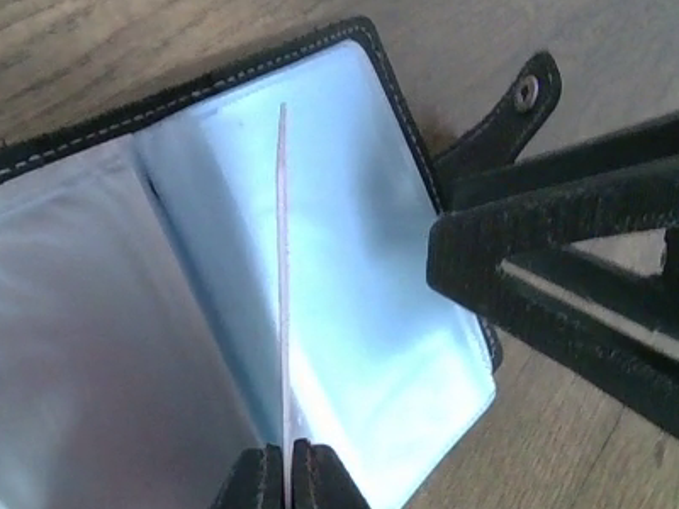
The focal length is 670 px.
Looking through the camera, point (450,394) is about 6.6 in away.
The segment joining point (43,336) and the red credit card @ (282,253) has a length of 1.8 in.
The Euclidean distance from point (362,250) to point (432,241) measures 0.7 in.
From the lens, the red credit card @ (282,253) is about 5.1 in away.
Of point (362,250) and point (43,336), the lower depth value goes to point (43,336).
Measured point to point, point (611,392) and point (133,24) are 4.6 in apart.
